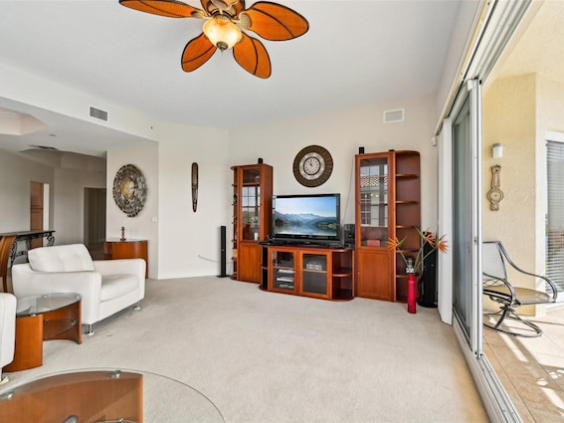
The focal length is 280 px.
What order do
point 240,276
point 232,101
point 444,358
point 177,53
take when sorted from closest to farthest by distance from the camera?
point 444,358, point 177,53, point 232,101, point 240,276

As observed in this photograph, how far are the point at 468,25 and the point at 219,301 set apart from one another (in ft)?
12.3

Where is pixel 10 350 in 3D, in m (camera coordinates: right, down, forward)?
(-1.93, 0.99, 2.05)

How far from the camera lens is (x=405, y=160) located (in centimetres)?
396

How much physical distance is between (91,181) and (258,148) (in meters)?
5.97

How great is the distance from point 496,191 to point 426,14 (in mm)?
2058

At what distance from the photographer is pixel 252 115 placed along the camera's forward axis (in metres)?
4.69

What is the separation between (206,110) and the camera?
4.49 meters

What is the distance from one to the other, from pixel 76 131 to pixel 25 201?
136 inches

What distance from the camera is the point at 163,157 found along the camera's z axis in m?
5.15

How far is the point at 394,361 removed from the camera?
2217 millimetres

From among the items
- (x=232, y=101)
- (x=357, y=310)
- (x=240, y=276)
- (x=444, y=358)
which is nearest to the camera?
(x=444, y=358)

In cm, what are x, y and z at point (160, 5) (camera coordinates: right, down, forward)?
(-77, -131, 182)

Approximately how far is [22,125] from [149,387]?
530 centimetres

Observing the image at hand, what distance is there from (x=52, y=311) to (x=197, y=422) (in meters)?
1.94

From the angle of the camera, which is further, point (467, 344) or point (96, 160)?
point (96, 160)

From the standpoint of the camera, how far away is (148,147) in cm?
521

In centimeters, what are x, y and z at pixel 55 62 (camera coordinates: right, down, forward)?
(-241, -159, 307)

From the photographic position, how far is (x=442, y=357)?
7.42 ft

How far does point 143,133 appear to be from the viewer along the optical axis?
4.79 meters

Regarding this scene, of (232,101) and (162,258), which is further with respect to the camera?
(162,258)

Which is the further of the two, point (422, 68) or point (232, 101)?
point (232, 101)

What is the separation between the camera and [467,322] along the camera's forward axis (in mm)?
2433
